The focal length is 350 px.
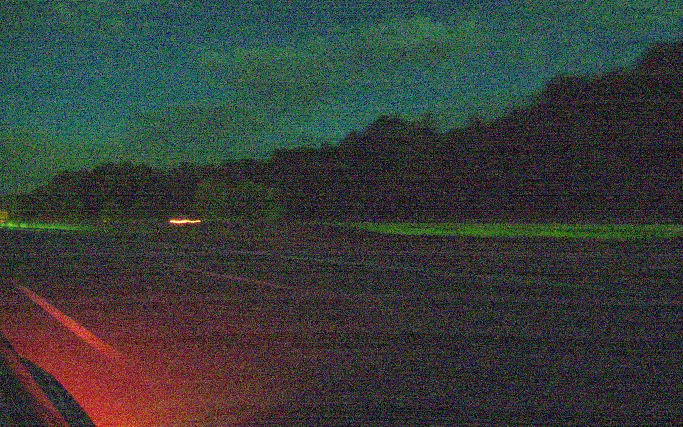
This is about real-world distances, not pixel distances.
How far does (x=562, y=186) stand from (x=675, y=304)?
5041cm

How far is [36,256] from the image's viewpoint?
14.9 meters

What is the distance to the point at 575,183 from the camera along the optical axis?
4674 cm

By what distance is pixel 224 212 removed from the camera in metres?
61.5

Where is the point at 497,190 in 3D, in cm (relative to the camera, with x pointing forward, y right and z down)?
(5255, 2393, -313)

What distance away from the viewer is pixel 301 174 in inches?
3034

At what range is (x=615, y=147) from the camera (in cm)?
3959

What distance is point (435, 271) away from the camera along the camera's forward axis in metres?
8.99

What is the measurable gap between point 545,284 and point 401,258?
4.39 m

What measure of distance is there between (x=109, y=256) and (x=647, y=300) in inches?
644

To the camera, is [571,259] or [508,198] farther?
[508,198]

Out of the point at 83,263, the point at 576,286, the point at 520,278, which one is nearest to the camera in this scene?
the point at 576,286

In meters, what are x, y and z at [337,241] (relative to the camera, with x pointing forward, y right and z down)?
(12.96, 0.03, 1.02)

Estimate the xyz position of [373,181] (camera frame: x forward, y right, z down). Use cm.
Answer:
(6978, 727, -592)

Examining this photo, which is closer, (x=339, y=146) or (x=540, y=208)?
(x=540, y=208)

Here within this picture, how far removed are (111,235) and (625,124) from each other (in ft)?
170

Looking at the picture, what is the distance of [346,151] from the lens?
76902 millimetres

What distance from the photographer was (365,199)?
224 feet

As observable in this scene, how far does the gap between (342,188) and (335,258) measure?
58.5m

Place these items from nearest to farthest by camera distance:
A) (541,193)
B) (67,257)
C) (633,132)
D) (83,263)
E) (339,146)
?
(83,263) → (67,257) → (633,132) → (541,193) → (339,146)

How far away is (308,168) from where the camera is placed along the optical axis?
78.0 meters

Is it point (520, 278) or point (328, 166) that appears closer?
point (520, 278)

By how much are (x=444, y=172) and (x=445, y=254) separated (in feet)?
164
